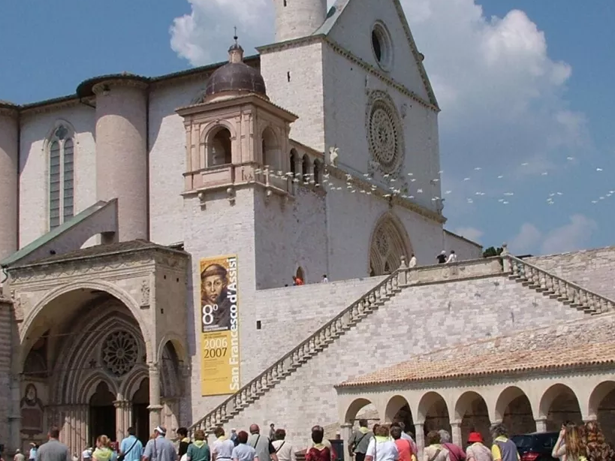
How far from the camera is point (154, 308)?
3546 centimetres

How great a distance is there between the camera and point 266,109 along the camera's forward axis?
3697 centimetres

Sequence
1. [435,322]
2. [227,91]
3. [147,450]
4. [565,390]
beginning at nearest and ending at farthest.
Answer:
[147,450], [565,390], [435,322], [227,91]

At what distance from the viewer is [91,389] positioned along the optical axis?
1576 inches

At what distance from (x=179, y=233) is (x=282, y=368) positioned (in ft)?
33.3

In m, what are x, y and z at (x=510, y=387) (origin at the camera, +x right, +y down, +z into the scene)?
(4.92, 3.80, 26.36)

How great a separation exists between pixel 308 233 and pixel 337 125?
468 centimetres

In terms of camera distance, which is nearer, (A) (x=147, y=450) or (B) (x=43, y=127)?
(A) (x=147, y=450)

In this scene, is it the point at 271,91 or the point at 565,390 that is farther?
the point at 271,91

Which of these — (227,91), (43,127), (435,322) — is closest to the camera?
(435,322)

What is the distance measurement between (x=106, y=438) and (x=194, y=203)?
22.7 m

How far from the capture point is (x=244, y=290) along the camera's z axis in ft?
119

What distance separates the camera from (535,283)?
98.5 ft

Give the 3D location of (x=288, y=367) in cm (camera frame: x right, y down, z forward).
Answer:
(-57, 419, 3325)

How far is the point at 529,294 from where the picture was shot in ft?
98.6

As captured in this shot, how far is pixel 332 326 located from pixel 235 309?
4.57 metres

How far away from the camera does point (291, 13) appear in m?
41.4

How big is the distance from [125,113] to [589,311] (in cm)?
2186

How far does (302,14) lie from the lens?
41.3 metres

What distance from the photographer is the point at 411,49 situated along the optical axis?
47582 millimetres

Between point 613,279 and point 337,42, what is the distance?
1493 centimetres

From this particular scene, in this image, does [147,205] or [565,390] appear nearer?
[565,390]

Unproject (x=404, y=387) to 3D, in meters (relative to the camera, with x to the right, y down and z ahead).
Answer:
(2.59, 4.20, 29.01)
